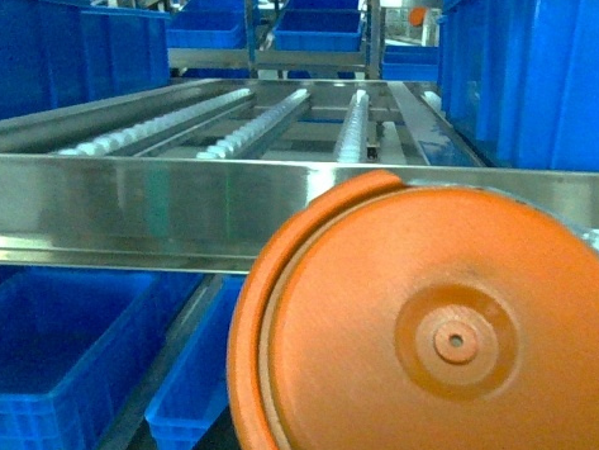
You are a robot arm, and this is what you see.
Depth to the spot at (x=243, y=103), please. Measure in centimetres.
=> 116.8 cm
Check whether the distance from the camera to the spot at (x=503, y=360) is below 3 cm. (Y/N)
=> N
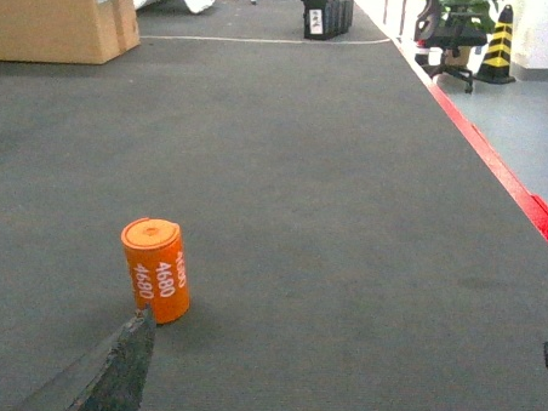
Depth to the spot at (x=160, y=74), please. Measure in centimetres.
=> 112.1 cm
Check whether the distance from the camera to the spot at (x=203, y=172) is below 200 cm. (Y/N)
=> Y
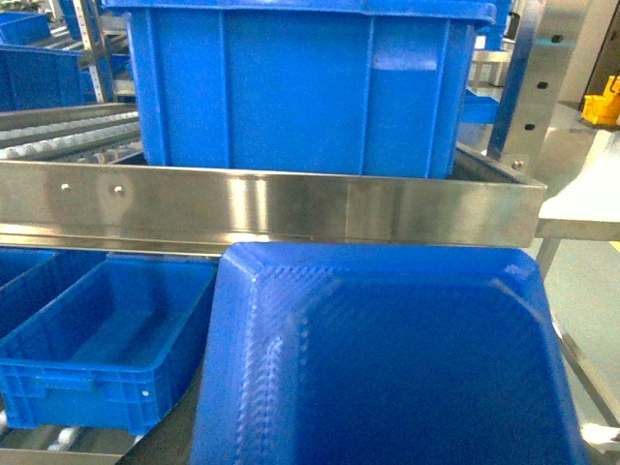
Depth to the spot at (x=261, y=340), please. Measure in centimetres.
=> 7.0 cm
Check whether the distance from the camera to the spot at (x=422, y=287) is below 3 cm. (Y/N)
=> N
